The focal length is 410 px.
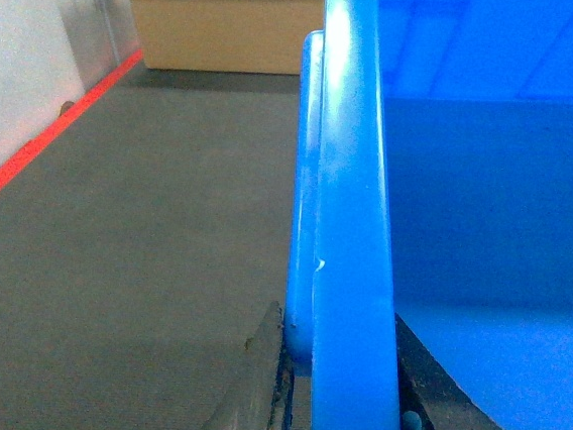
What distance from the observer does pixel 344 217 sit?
0.078m

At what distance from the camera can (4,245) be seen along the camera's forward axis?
0.532 meters

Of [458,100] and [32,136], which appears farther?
[32,136]

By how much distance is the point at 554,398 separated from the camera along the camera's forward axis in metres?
0.206

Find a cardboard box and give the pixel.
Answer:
(226, 21)

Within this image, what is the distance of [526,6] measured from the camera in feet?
0.733

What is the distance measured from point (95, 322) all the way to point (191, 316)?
0.325 feet

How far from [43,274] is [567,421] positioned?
520 millimetres

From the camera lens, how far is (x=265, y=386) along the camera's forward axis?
0.072 m

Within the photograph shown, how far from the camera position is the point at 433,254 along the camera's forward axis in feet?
0.818

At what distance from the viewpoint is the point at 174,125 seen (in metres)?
0.762

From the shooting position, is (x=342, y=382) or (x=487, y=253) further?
(x=487, y=253)

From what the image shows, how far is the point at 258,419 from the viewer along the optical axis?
66 millimetres

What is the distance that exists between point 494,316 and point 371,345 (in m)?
0.197

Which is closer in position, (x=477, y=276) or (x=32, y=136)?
(x=477, y=276)

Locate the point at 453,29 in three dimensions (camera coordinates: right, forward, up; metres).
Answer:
(0.100, 0.242, 0.111)

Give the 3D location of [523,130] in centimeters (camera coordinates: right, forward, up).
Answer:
(16.5, 28.0, 5.9)

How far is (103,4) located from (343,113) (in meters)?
1.286
